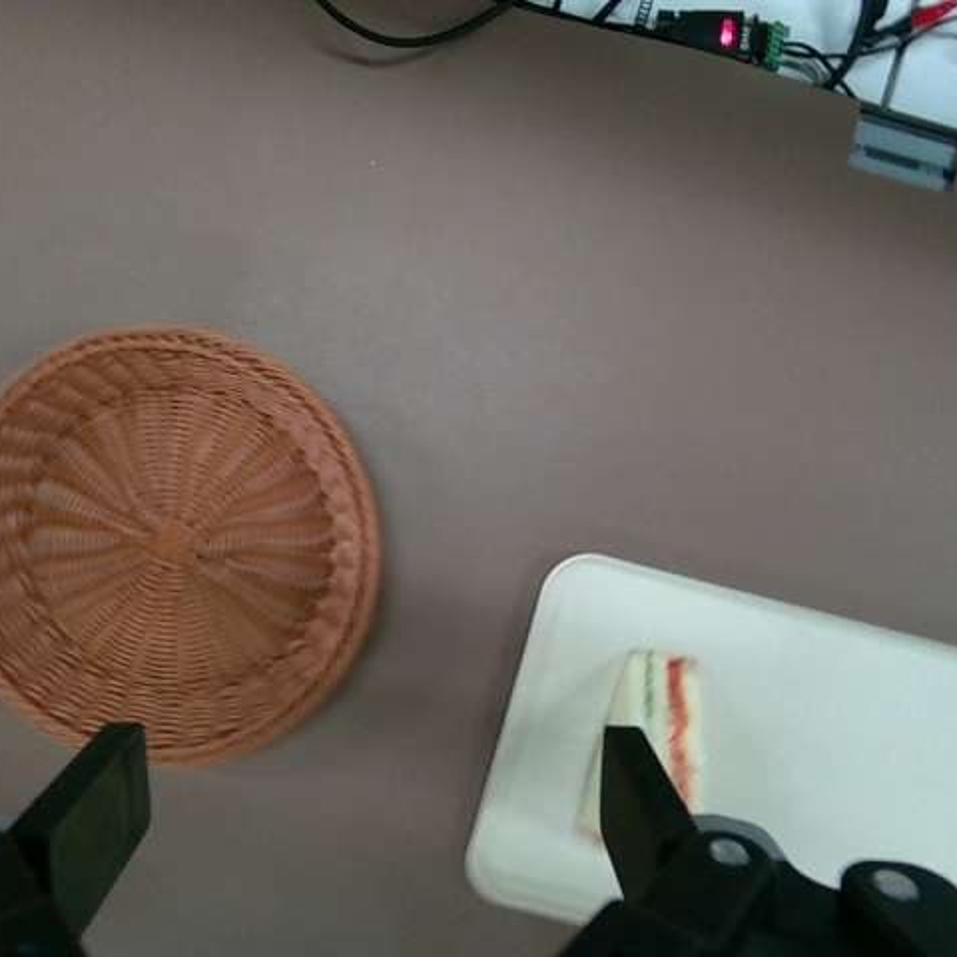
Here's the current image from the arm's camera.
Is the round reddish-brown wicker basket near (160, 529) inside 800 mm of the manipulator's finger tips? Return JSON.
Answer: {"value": true}
